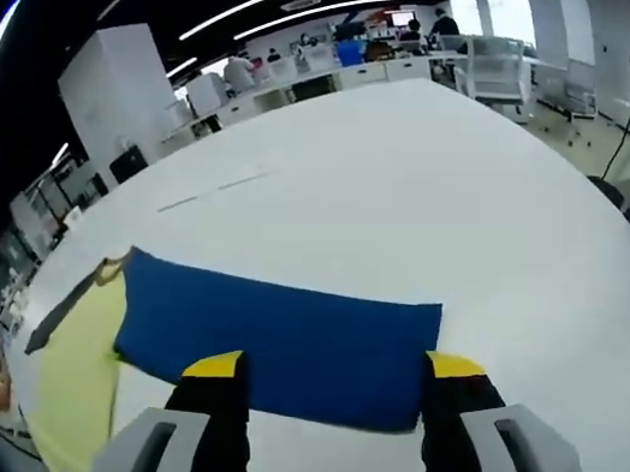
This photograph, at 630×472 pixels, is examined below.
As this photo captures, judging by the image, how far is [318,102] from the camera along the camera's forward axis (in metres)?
0.75

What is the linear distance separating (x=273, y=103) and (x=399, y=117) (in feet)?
7.87

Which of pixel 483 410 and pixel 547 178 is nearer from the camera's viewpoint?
pixel 483 410

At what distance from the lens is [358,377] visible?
0.13 metres

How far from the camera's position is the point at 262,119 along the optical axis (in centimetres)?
79.6

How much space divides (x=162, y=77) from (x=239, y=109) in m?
1.72

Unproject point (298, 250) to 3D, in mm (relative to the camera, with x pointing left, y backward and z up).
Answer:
(15, -240, -14)

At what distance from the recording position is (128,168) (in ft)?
7.24

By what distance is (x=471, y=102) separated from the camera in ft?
1.45

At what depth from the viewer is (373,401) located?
11.8 cm

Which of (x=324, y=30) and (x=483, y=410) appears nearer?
(x=483, y=410)

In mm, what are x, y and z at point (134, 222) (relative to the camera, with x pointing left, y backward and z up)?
(428, -490, 35)

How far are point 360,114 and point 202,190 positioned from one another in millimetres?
371

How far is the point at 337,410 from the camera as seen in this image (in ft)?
0.40

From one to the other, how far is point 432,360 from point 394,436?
59mm

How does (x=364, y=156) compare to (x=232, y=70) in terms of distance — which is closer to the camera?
(x=364, y=156)

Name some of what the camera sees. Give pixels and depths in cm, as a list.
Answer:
- table (461, 220): 20.3 cm

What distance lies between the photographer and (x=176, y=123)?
221.3 cm
